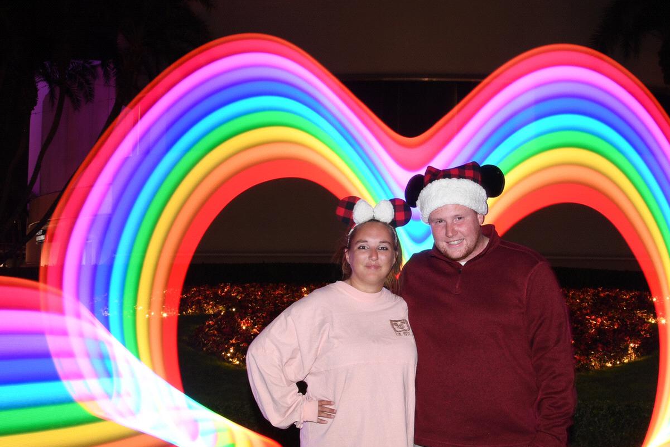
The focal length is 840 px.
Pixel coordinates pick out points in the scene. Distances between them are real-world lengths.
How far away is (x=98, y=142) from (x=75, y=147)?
28.5 meters

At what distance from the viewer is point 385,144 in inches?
366

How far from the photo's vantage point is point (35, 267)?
30.2m

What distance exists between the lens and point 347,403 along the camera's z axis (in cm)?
375

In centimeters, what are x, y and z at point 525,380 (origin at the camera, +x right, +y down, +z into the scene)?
(86, 71, 374)

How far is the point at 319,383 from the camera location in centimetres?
383

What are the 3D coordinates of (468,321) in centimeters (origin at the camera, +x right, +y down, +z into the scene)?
(61, 44, 379)

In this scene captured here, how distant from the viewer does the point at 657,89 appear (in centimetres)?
2360

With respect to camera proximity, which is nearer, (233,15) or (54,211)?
(54,211)

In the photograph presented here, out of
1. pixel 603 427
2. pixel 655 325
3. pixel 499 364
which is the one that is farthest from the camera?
pixel 655 325

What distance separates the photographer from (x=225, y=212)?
914 inches

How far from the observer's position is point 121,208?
8.86m

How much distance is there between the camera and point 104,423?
825 cm

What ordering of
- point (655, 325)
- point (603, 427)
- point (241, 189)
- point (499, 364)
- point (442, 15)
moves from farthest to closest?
point (442, 15)
point (655, 325)
point (241, 189)
point (603, 427)
point (499, 364)

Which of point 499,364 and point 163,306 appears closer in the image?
point 499,364

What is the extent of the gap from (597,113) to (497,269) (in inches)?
238

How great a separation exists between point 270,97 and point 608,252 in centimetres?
1601

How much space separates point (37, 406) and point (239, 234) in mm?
15133

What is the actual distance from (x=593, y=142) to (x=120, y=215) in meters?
5.13

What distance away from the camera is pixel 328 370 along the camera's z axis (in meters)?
3.79

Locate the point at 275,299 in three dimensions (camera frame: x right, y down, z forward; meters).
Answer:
(-0.92, 1.21, 13.42)

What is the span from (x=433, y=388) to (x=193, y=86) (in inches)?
233
